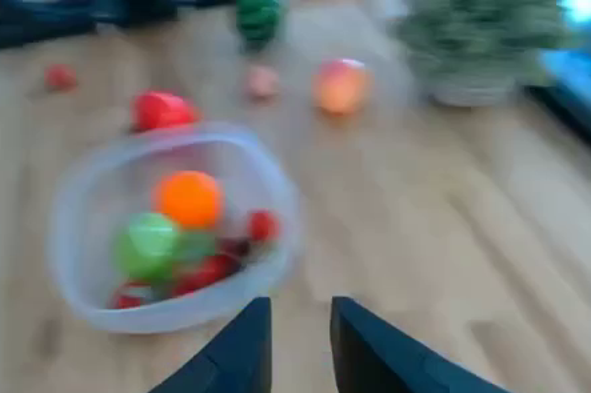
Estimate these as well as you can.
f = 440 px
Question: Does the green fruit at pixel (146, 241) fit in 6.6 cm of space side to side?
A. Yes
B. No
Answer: A. Yes

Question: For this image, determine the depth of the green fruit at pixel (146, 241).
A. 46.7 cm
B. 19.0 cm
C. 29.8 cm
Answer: C. 29.8 cm

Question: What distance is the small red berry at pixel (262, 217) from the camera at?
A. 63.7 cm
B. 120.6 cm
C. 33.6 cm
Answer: C. 33.6 cm

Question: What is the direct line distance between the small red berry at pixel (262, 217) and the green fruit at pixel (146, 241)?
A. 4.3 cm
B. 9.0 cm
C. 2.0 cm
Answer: B. 9.0 cm

